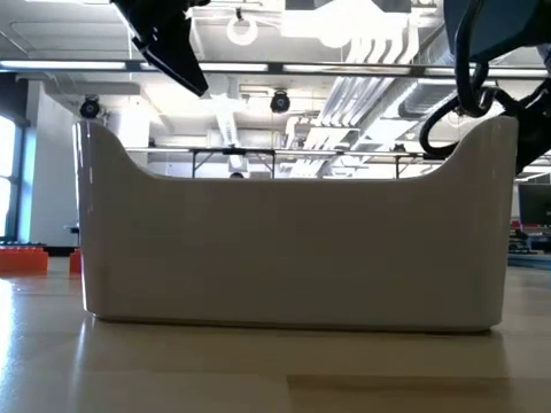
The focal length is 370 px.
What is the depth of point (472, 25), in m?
0.23
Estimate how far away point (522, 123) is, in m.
0.24
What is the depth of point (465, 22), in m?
0.23
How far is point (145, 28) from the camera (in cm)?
36.2
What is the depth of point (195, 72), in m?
0.44
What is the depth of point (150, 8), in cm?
36.0
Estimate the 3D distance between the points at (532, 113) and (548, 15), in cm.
5.5
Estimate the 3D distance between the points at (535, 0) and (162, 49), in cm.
33.7
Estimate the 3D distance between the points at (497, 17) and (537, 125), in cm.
7.1
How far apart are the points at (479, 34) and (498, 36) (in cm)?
1.3
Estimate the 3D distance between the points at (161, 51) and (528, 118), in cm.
34.9
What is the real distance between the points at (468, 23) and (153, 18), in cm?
27.5
